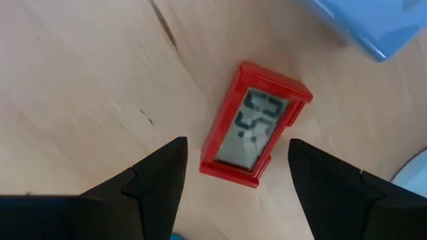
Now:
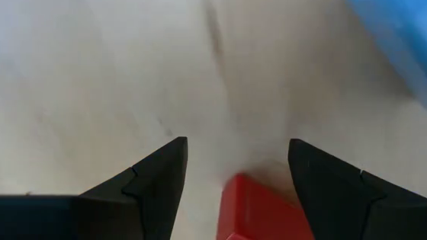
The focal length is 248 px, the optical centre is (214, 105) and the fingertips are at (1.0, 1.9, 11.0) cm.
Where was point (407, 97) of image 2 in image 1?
[340, 46]
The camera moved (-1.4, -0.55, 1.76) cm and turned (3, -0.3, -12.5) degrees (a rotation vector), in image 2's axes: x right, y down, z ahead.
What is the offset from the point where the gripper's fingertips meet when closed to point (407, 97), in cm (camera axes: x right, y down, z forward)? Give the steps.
Same point in image 1: (340, 46)
Lens distortion: small
Corrected for the turn = (340, 46) rotated by (-3, 0.3, 12.5) degrees = (349, 88)
Disparity in x = 349 - 407 = -58 px
Pixels from centre = 349 - 214 = 135 px
Depth = (focal length · move right - pixels from centre · move ahead) / disparity = (248 · (-1.4) - 135 · 1.76) / (-58) = (-347.2 - 237.6) / (-58) = -584.8 / (-58) = 10.1 cm
Right of the camera = (x - centre x) · depth / focal length = (407 - 214) · 10.1 / 248 = 7.9 cm
Down from the camera = (y - centre y) · depth / focal length = (97 - 105) · 10.1 / 248 = -0.3 cm
From the fingertips = (right, down, depth) - fingertips = (7.9, -0.3, 10.1) - (1.0, 1.9, 11.0) = (6.9, -2.2, -0.9) cm
Would closing now pinch that exact spot? no
